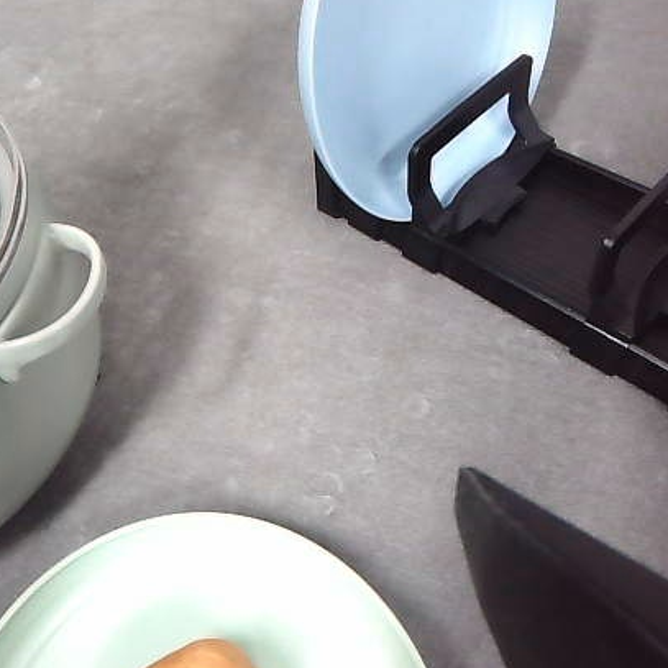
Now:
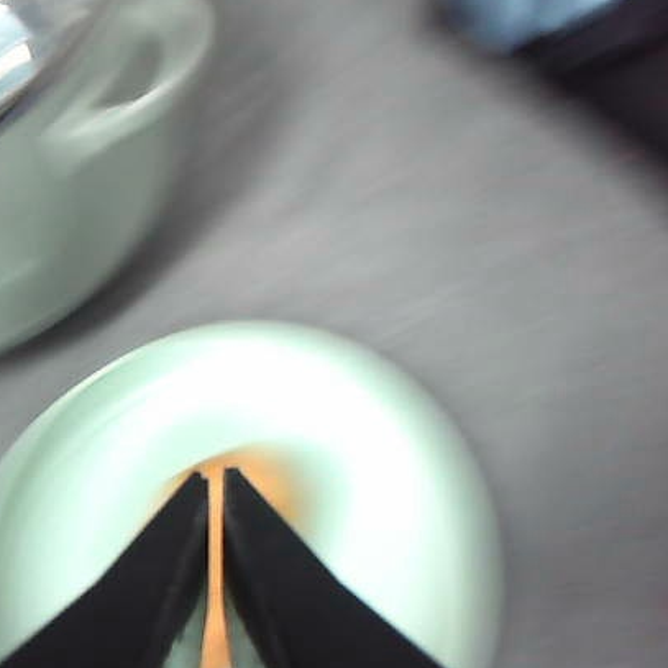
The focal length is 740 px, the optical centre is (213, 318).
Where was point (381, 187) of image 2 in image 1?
[290, 363]
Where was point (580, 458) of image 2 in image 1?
hidden
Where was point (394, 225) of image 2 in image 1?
[307, 398]
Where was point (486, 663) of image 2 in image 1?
out of view
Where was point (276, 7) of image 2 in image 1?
[179, 206]
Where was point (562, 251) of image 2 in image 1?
[461, 408]
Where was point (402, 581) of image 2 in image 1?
out of view
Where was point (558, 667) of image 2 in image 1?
out of view
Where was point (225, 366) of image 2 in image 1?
[158, 562]
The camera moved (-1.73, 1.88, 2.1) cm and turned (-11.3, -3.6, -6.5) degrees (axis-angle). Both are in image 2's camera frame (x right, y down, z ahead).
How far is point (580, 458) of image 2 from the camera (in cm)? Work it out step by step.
Same point in image 1: hidden, so can't triangulate
Estimated depth ≈ 31.6 cm
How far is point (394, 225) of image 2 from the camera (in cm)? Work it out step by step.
Same point in image 1: (307, 398)
Lens distortion: small
With the camera's turn undone = (307, 398) rotated by (11.3, 3.6, 6.5) degrees = (353, 265)
Shift in x = 353 − 394 = -41 px
Pixels from centre = 353 − 213 = 140 px
Depth = (focal length × move right − pixels from centre × move ahead) ÷ shift = (740 × (-1.73) − 140 × 2.1) ÷ (-41) = (-1280.2 − 294) ÷ (-41) = -1574.2 ÷ (-41) = 38.4 cm
